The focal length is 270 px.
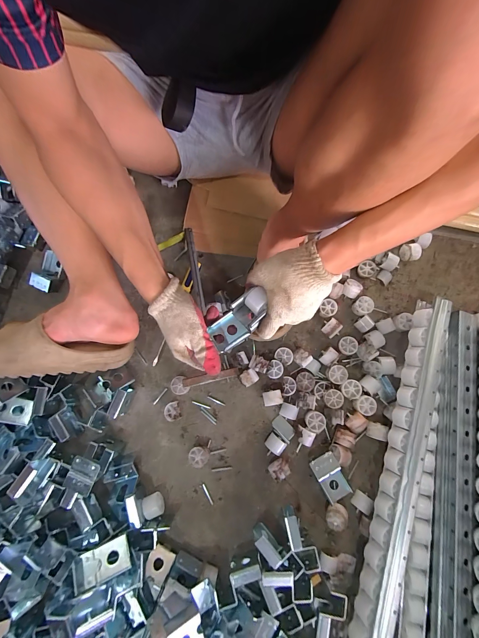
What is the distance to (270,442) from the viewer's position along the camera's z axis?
493mm

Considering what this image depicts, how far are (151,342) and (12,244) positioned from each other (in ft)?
1.123

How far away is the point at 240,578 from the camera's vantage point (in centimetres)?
42.5

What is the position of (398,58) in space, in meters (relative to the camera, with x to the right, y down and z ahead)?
(0.097, -0.159, 0.163)

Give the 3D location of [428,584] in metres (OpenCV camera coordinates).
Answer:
(0.297, 0.416, 0.419)

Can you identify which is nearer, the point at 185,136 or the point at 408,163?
the point at 408,163

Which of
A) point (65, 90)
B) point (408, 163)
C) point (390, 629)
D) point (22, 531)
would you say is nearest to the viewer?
point (408, 163)

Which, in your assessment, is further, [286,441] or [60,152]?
[286,441]

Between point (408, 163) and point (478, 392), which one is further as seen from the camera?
point (478, 392)

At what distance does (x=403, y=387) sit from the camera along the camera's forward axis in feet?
1.519

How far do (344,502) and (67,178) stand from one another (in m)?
0.650

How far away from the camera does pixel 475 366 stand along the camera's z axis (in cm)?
46.9

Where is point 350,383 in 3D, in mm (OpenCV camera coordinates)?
(209, 122, 504)

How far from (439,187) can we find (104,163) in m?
0.373

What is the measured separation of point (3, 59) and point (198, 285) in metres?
0.350

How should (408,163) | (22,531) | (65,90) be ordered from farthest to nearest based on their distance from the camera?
(22,531) > (65,90) > (408,163)

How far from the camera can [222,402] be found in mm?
523

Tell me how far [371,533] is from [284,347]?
1.076ft

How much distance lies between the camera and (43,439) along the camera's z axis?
1.562 feet

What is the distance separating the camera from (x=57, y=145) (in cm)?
30.0

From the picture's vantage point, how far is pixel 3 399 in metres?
0.463

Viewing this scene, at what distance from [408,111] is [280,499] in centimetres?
55.7

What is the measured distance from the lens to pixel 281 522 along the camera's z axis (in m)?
0.476
